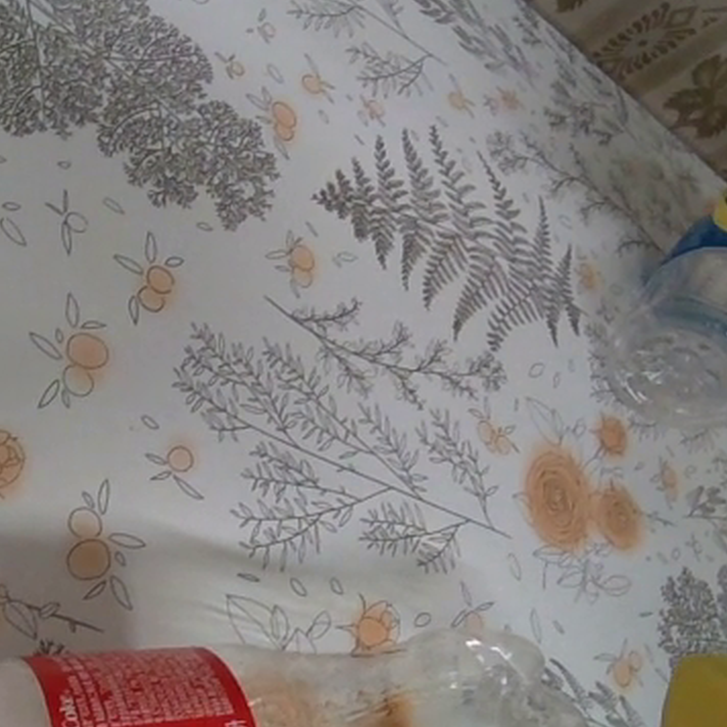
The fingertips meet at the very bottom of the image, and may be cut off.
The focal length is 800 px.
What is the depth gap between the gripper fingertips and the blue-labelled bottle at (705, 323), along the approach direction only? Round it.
0.29 m
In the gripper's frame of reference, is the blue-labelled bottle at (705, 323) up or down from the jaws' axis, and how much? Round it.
down: 0.06 m
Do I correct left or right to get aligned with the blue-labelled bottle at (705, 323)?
right
